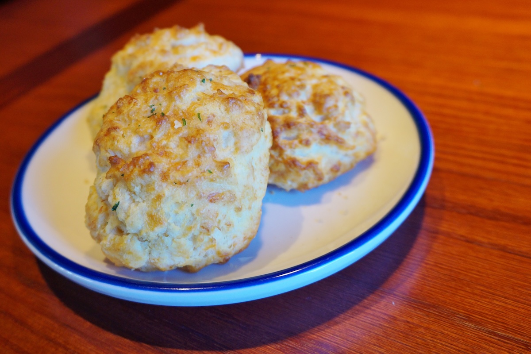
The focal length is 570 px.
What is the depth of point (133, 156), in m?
0.203
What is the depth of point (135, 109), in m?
0.213
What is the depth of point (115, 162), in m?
0.203
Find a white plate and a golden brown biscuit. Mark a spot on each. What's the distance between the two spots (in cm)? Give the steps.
White plate: pixel (285, 217), depth ≈ 23.5 cm
Golden brown biscuit: pixel (180, 171), depth ≈ 19.6 cm
Gap across the image ≈ 4.2 cm
Depth gap = 23.5 − 19.6 = 3.9 cm
Distance = √(gap across the image² + depth gap²) = √(4.2² + 3.9²) = 5.7 cm
